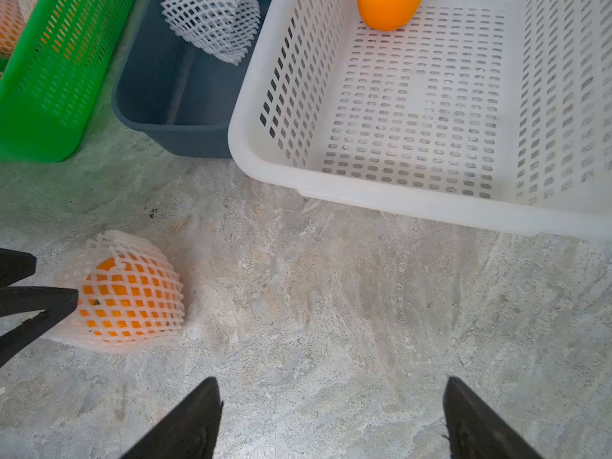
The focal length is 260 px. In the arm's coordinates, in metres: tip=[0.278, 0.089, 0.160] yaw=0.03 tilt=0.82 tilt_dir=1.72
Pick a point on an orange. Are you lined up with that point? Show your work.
Orange: pixel (387, 9)
Where the gripper would land if it went straight down: (349, 359)
Gap right in the image: about 0.050 m
Gap up in the image: about 0.339 m
Image right, in the arm's axes = (cos(yaw), sin(yaw)) = (cos(0.03), sin(0.03)) = (1.000, 0.030)
Image up, in the arm's axes = (-sin(yaw), cos(yaw)) = (-0.030, 1.000)
Move = gap right * image right + gap up * image up = 0.050 * (1.000, 0.030) + 0.339 * (-0.030, 1.000) = (0.040, 0.341) m
Target = tip + move = (0.278, 0.089) + (0.040, 0.341) = (0.318, 0.430) m
Length of the move = sqrt(0.040^2 + 0.341^2) = 0.343 m
Lined up (within 0.02 m)? 0.343 >= 0.02, so no
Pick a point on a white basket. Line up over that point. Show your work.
White basket: pixel (486, 117)
Where the gripper would land if it went straight down: (349, 359)
Gap right in the image: about 0.149 m
Gap up in the image: about 0.224 m
Image right, in the arm's axes = (cos(yaw), sin(yaw)) = (cos(0.03), sin(0.03)) = (1.000, 0.030)
Image up, in the arm's axes = (-sin(yaw), cos(yaw)) = (-0.030, 1.000)
Move = gap right * image right + gap up * image up = 0.149 * (1.000, 0.030) + 0.224 * (-0.030, 1.000) = (0.142, 0.228) m
Target = tip + move = (0.278, 0.089) + (0.142, 0.228) = (0.420, 0.317) m
Length of the move = sqrt(0.142^2 + 0.228^2) = 0.269 m
Lined up before moving (within 0.02 m)? 0.269 >= 0.02, so no
